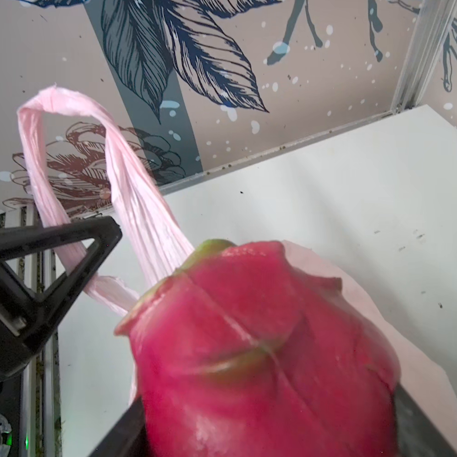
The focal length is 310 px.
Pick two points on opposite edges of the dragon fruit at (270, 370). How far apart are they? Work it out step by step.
True size: about 7.0 cm
Opposite edges: (137, 370), (399, 370)
Size in pixels = 399 - 137 = 262 px
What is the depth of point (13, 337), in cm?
16.1
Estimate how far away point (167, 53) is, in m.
0.426
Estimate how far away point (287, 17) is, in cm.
46.1
